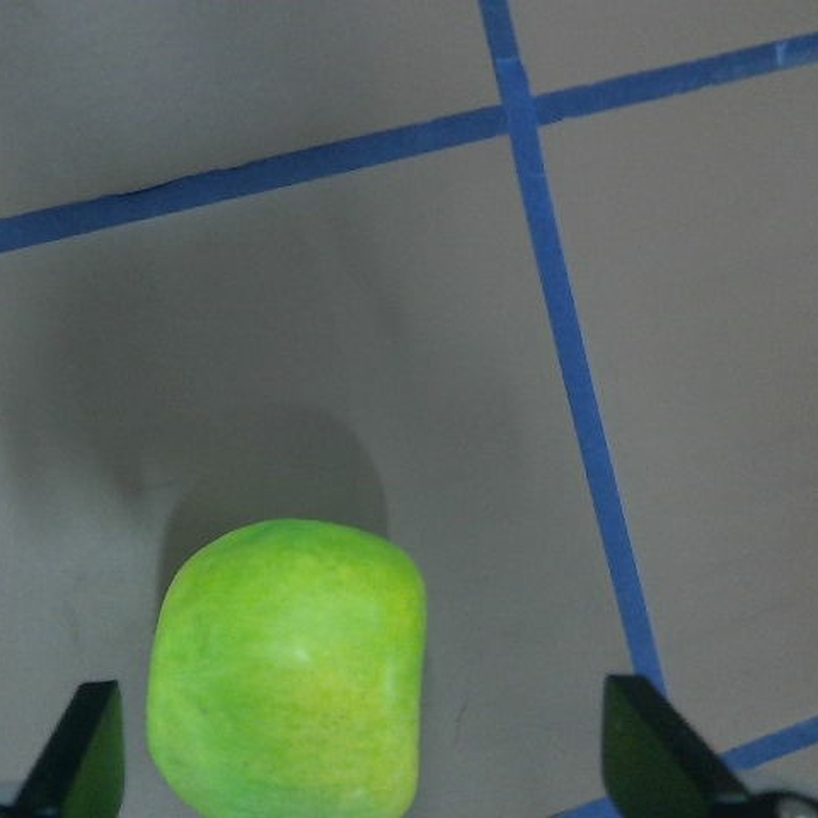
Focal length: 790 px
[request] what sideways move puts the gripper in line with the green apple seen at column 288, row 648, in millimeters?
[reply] Left: 14 mm.
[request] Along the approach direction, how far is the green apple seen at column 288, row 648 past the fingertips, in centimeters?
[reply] About 1.7 cm.
